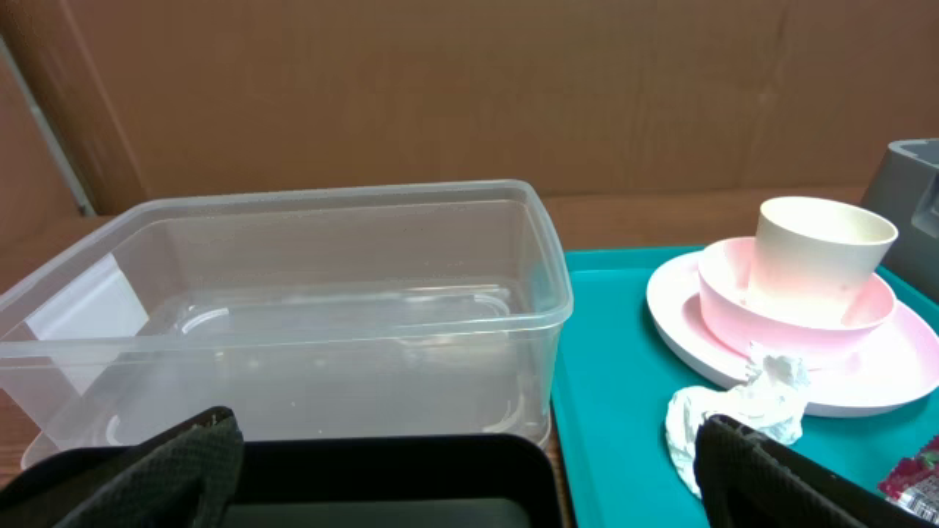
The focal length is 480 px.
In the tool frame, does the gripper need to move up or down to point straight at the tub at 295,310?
down
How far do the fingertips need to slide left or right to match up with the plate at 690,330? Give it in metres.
0.164 metres to the right
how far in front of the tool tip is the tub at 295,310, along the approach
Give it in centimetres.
28.4 centimetres
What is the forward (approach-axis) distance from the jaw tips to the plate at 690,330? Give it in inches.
8.9 inches
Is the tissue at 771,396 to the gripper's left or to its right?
right
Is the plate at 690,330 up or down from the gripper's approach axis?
down
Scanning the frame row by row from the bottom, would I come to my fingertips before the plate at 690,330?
yes
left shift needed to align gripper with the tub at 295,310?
yes
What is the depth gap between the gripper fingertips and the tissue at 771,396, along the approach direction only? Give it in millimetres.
135 millimetres
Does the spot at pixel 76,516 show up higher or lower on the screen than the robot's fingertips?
lower
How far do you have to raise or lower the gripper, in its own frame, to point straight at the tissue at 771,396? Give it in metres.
0.111 metres down
